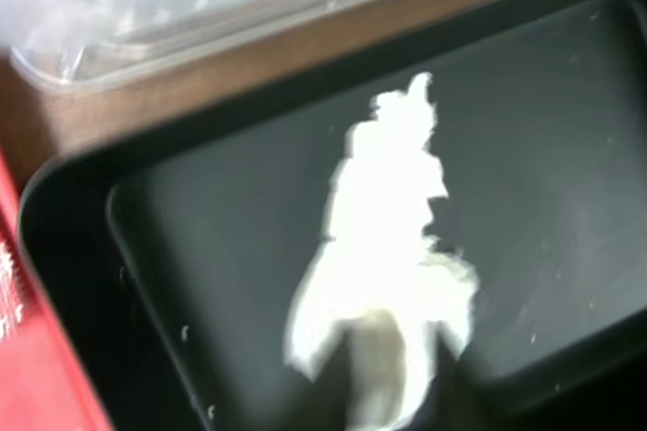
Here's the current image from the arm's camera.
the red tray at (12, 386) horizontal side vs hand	left
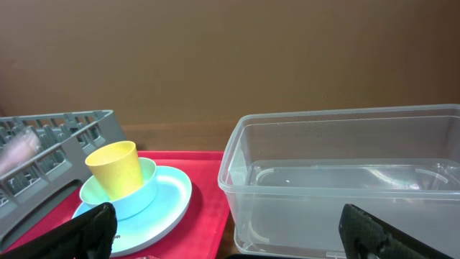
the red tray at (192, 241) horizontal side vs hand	left
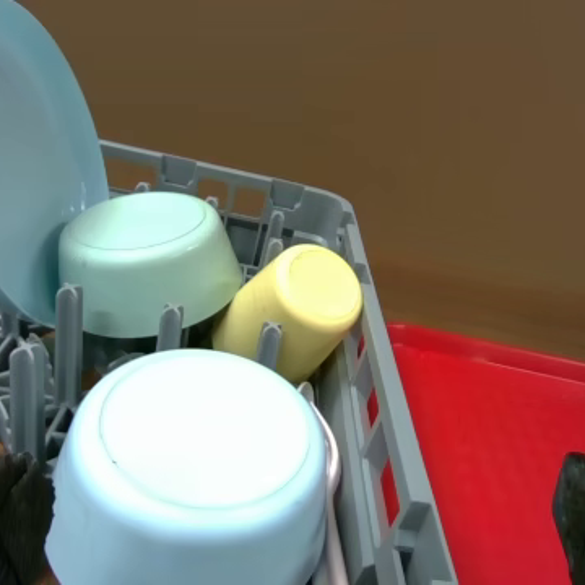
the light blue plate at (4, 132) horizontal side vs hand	left
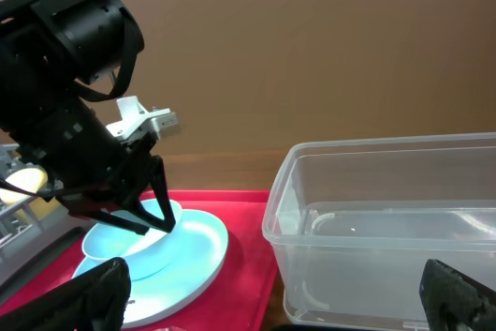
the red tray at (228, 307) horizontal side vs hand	left
